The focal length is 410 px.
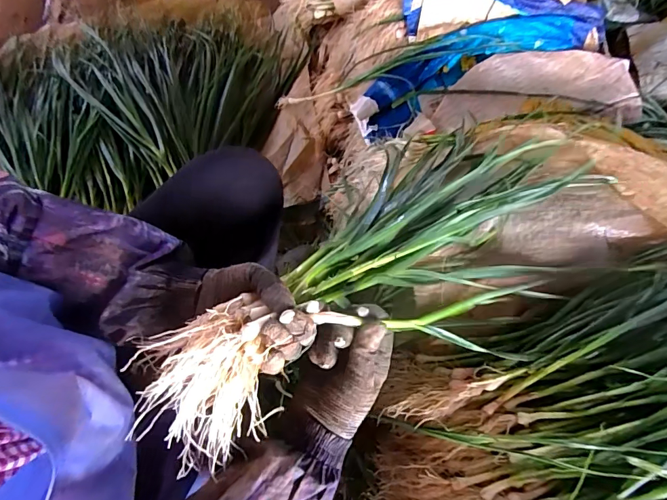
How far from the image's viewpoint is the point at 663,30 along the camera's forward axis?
107.4cm

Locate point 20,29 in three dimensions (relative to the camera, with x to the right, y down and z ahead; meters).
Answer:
(-0.833, -0.587, 1.070)

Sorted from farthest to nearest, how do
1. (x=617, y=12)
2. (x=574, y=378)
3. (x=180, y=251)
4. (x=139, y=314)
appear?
(x=617, y=12)
(x=574, y=378)
(x=180, y=251)
(x=139, y=314)

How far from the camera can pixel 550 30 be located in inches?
33.56

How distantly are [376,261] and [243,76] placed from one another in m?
0.837

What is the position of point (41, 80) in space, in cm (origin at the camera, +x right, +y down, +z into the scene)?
(-68.5, -39.5, 93.9)

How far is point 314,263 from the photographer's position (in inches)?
16.12

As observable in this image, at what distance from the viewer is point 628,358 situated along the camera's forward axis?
0.495 metres

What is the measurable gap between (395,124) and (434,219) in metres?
0.404

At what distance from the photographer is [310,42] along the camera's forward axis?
3.341 feet

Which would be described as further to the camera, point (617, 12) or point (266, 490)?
point (617, 12)

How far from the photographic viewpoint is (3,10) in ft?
4.105

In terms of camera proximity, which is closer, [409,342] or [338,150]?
[409,342]

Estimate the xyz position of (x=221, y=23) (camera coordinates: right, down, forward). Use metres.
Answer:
(-0.290, -0.581, 1.065)

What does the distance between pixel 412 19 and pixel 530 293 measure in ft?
1.867

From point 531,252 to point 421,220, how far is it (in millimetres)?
196

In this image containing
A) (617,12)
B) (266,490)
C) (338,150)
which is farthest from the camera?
(617,12)

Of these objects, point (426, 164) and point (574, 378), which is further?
point (426, 164)

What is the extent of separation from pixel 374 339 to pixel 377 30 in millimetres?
694

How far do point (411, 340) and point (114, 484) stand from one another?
37.3 centimetres

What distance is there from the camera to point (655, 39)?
3.522 ft

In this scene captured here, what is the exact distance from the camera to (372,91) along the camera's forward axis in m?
0.823

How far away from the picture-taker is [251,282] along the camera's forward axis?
0.351 m
